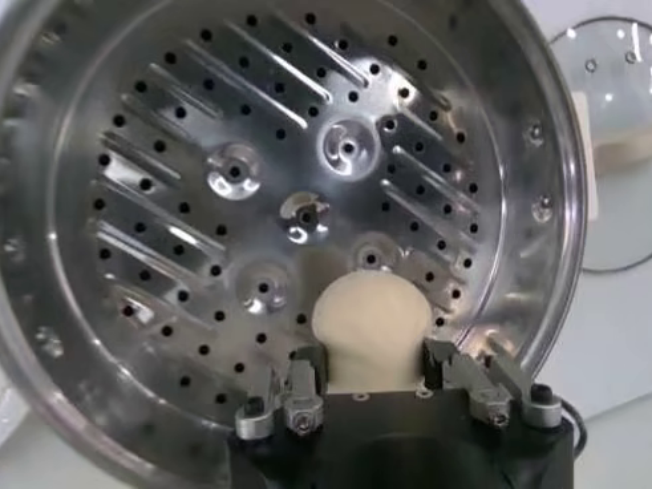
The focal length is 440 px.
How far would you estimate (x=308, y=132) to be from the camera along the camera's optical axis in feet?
0.901

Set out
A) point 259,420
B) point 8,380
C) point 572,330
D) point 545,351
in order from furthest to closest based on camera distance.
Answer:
point 572,330, point 545,351, point 8,380, point 259,420

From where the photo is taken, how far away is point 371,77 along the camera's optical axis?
0.915 ft

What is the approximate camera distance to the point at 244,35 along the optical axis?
0.860ft

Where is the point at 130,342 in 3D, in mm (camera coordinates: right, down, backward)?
(-114, 57, -261)

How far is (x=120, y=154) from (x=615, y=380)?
0.584 meters

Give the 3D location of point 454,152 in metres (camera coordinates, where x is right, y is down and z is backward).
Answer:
(0.087, -0.062, -0.291)

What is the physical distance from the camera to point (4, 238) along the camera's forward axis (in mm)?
198

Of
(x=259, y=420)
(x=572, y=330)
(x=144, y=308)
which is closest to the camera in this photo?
(x=259, y=420)

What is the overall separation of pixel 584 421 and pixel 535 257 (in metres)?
0.368

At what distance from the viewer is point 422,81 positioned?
28.3cm

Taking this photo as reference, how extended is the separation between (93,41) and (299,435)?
212mm

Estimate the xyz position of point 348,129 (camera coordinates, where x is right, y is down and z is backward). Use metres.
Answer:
(0.015, -0.073, -0.278)

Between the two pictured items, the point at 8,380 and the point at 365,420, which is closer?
the point at 365,420

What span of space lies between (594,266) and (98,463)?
0.503 m

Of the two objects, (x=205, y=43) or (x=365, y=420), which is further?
(x=205, y=43)

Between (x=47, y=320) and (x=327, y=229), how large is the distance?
6.15 inches

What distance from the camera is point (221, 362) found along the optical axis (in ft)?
0.908

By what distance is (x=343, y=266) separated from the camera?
11.16 inches

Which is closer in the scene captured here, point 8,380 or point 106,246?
point 8,380

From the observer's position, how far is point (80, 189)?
24.6 centimetres

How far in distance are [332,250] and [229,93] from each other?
0.113 m

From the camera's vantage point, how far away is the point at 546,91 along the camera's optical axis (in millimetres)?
233
